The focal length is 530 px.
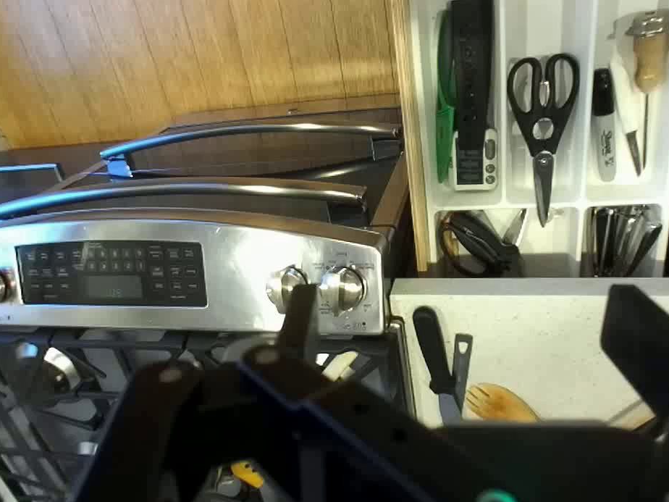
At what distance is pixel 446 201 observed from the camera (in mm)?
693

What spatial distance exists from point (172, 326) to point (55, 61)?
2.415 feet

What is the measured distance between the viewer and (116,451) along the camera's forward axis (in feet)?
0.293

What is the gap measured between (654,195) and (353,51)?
0.550 m

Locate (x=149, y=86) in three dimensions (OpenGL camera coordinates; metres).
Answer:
(-0.374, 0.334, -1.098)

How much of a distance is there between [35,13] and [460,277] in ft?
3.308

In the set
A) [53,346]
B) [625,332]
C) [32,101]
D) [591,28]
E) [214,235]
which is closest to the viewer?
[625,332]

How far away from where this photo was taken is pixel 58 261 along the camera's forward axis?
726mm

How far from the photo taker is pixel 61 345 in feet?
2.512

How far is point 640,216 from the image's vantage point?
65.9 cm

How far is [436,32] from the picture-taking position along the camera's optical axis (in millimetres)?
615

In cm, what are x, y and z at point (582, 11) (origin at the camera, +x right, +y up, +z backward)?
(26.3, 25.3, -55.1)

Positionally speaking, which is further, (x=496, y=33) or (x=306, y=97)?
(x=306, y=97)

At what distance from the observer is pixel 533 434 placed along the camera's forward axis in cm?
9.3

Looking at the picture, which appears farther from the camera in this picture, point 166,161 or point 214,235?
point 166,161

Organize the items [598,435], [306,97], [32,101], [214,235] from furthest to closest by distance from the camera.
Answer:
[32,101]
[306,97]
[214,235]
[598,435]

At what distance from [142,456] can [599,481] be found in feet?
0.239

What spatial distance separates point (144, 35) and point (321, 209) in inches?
22.97

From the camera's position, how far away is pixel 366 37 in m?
0.921

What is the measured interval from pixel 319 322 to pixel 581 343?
1.004 feet

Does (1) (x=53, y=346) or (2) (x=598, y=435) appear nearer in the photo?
(2) (x=598, y=435)

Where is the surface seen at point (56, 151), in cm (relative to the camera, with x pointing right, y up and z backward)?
(-61.9, 22.3, -121.9)

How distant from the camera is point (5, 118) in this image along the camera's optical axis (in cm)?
124.2
